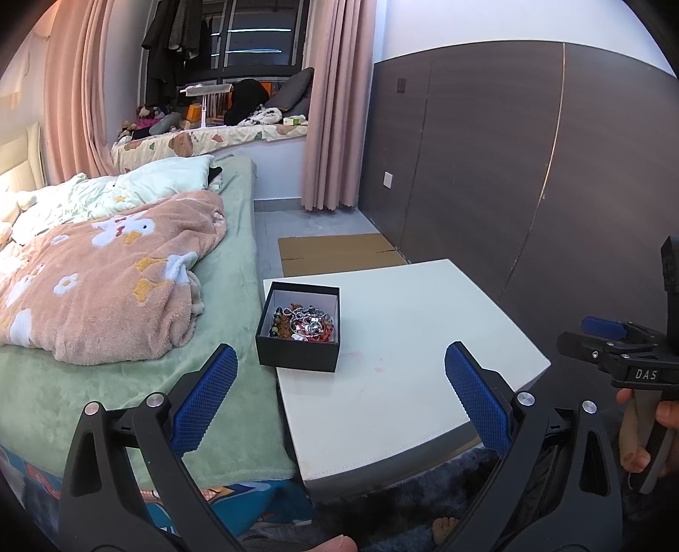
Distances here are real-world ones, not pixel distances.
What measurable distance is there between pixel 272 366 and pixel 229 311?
0.142m

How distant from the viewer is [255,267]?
56.2 cm

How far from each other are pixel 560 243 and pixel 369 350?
2.260 ft

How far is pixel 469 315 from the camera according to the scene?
45.5 centimetres

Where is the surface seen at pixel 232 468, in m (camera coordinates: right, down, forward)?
(-0.117, 0.214, 0.206)

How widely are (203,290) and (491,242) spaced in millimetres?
950

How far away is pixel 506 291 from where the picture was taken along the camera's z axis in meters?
0.813

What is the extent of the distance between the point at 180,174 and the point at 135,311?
71.1 cm

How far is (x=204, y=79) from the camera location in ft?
6.008

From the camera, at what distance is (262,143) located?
1.626 meters

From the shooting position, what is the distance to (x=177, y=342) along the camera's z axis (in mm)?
333

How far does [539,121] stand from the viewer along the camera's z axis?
0.550 m

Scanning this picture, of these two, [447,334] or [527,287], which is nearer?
[447,334]

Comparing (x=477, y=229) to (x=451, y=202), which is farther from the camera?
(x=451, y=202)

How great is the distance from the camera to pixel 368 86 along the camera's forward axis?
1.518 meters

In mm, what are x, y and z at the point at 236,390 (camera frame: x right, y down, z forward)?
(-135, 154, 298)

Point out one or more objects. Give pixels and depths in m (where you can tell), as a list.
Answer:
- white table (408, 339): 0.403 m
- bed (128, 298): 0.296 m
- open black box (298, 328): 0.365 m
- fleecy pink blanket (106, 280)

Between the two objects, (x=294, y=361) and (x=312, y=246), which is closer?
(x=294, y=361)
